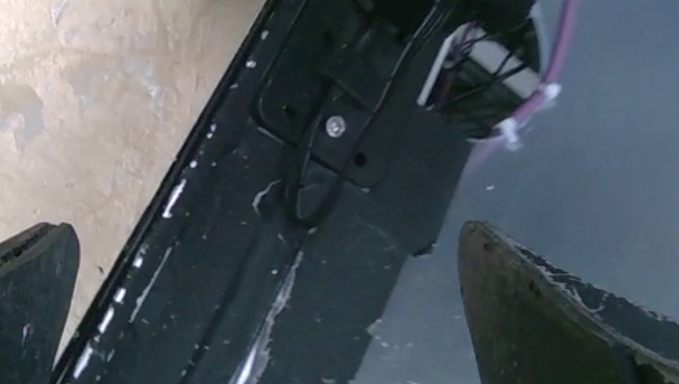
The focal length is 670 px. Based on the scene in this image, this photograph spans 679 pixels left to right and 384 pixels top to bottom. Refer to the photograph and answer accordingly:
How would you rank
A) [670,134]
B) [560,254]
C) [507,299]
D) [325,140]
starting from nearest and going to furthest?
[507,299] → [325,140] → [560,254] → [670,134]

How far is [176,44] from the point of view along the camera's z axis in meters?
0.274

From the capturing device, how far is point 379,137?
1.017ft

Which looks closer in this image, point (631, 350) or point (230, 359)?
point (631, 350)

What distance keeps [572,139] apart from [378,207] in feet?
0.448

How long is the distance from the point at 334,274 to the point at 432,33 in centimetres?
11.3

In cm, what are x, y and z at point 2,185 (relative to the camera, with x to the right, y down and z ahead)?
(-12.5, -0.2, 24.0)

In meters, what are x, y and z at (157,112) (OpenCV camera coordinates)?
(-0.075, -0.033, 0.270)

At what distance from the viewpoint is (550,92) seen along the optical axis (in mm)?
364

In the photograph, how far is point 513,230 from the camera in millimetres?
356

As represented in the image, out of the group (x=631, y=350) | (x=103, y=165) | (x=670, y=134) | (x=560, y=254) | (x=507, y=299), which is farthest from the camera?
(x=670, y=134)

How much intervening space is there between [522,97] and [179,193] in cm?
19.0

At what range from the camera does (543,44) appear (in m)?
0.370

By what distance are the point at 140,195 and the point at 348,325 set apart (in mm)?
108

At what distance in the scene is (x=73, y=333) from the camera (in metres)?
0.254

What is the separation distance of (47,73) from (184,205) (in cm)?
7.4

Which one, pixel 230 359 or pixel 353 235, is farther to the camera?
pixel 353 235

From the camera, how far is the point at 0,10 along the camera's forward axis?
239mm

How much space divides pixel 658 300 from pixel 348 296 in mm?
214

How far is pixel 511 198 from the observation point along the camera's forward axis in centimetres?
35.6

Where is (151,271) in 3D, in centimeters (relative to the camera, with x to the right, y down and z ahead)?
(-7.5, 3.1, 26.5)

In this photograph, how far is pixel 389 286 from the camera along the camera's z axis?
0.315 m

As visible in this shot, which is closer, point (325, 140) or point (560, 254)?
point (325, 140)
